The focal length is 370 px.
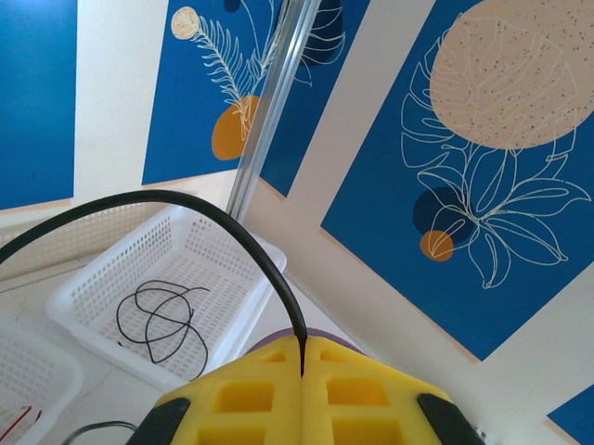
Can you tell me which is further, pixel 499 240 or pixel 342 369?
pixel 499 240

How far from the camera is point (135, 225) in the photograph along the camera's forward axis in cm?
76.7

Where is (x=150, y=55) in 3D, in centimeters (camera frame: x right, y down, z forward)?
(-22.9, -26.0, 56.5)

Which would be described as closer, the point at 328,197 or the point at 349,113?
the point at 349,113

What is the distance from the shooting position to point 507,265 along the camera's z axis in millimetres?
606

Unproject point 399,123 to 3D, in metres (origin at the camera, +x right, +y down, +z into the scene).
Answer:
(0.186, -0.179, 0.665)

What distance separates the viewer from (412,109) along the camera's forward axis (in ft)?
2.12

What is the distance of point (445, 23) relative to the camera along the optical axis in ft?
1.90

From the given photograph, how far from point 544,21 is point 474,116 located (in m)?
0.15

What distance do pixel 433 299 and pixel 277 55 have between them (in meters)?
0.58

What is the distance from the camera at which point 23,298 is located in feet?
1.93

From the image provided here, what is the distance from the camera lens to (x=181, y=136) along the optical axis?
71.2cm

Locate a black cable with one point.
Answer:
(237,225)

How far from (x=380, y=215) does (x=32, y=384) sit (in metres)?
0.61

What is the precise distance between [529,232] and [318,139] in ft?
1.41

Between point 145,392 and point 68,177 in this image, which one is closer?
point 145,392

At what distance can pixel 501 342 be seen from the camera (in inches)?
25.19

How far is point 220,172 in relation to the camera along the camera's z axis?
86.7 centimetres
